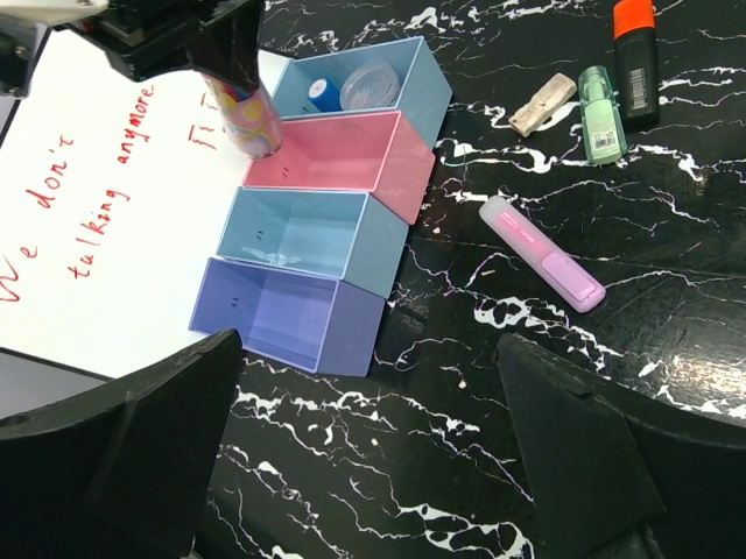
[request] How far does the camera sit from the light blue bin at x=340, y=235, in centimetres? Leave out the unit.
[reply] 45.9
[request] How far does the camera sit from the green highlighter, in centimetres? Leave out the unit.
[reply] 33.1
[request] How far does the camera sit from the slanted lilac marker, in centimetres? Leave out the unit.
[reply] 33.0
[request] How wide must the gripper open to fit around the slanted lilac marker, in centimetres? Leave out the unit.
[reply] 2.2
